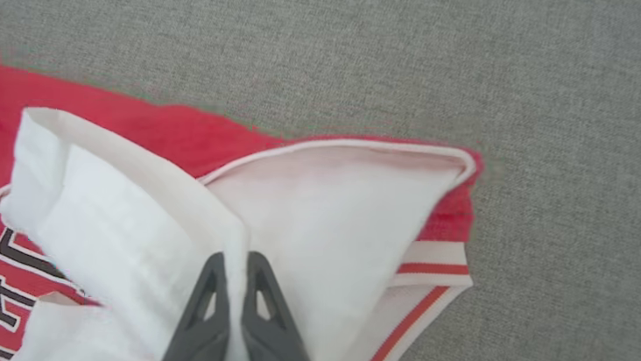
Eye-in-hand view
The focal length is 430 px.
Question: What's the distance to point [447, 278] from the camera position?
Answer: The depth is 15.8 cm.

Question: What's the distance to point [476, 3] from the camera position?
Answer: The depth is 19.0 cm.

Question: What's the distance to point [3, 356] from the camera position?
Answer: The depth is 16.6 cm.

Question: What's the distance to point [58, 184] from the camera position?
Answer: The depth is 11.9 cm.

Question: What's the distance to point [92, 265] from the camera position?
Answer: The depth is 11.3 cm.

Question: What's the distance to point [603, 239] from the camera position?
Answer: The depth is 16.0 cm.

